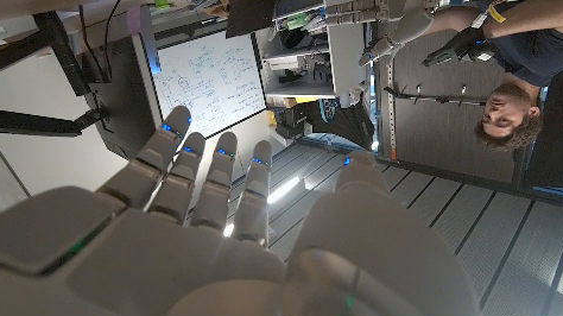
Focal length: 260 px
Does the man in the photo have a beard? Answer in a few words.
Yes, he has one.

What's the z-distance of pixel <286, 202> from the camera in m?
2.50m

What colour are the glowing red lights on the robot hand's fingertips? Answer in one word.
Blue

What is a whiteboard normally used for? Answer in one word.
Writing

What's the z-distance of the person @ <519, 75> from the camera in m?
1.24m

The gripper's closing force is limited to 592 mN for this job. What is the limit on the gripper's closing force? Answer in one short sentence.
The closing force is limited to 592 mN.

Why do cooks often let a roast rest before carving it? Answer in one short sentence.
Resting helps the meat keep its juices when it is cut.

Tell me which of pixel <378, 147> and pixel <551, 215> sits nearer to the lens.
pixel <551, 215>

